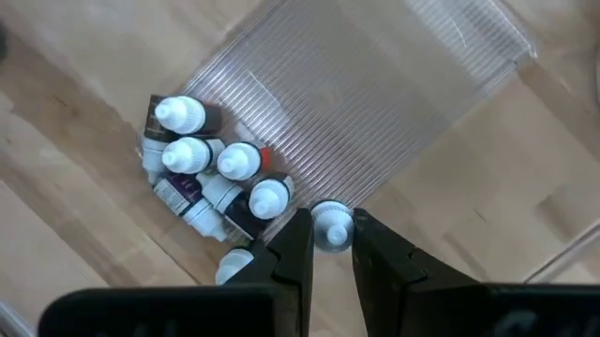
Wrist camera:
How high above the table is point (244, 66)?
0.000 metres.

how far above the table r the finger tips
0.068 metres.

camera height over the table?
0.175 metres.

